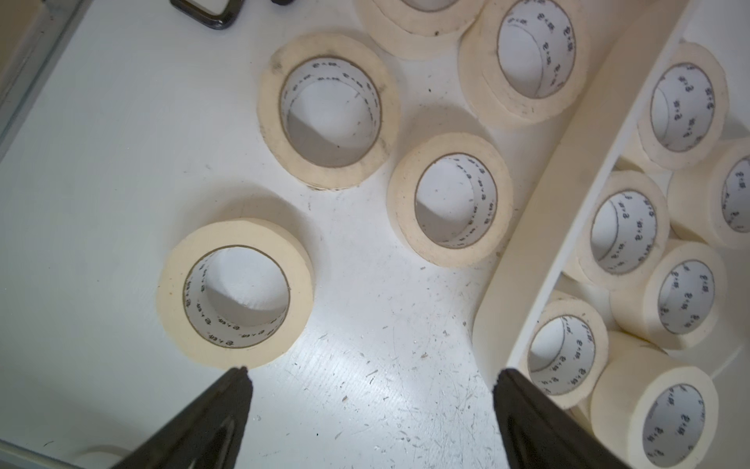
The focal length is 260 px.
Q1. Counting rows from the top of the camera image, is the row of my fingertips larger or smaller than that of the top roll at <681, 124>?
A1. larger

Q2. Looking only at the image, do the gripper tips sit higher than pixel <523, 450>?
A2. yes

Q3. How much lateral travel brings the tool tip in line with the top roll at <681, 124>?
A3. 34.3 centimetres to the right

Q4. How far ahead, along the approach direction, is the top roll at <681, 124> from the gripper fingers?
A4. 24.9 centimetres

